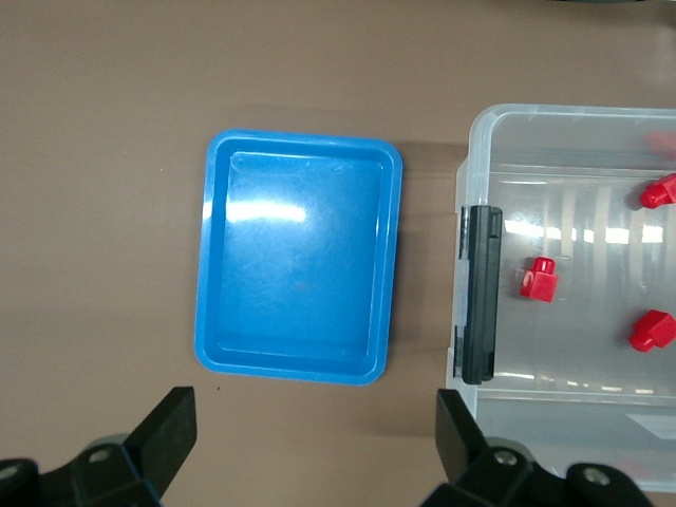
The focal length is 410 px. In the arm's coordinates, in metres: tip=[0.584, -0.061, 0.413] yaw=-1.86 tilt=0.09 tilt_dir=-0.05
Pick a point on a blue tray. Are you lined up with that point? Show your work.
Blue tray: at (301, 216)
Going straight down, the gripper lands at: (341, 300)
Gap right in the image ≈ -0.053 m
Gap up in the image ≈ 0.121 m
Image right, in the arm's axes = (cos(yaw), sin(yaw)) = (cos(-1.86), sin(-1.86)) = (-0.285, -0.958)
Image up, in the arm's axes = (-sin(yaw), cos(yaw)) = (0.958, -0.285)
Move = gap right × image right + gap up × image up = -0.053 × (-0.285, -0.958) + 0.121 × (0.958, -0.285) = (0.131, 0.016) m
Target = tip + move = (0.584, -0.061) + (0.131, 0.016) = (0.715, -0.045) m
Length of the move = √(0.131² + 0.016²) = 0.132 m
Lined up (within 0.02 m)? 0.132 ≥ 0.02, so no
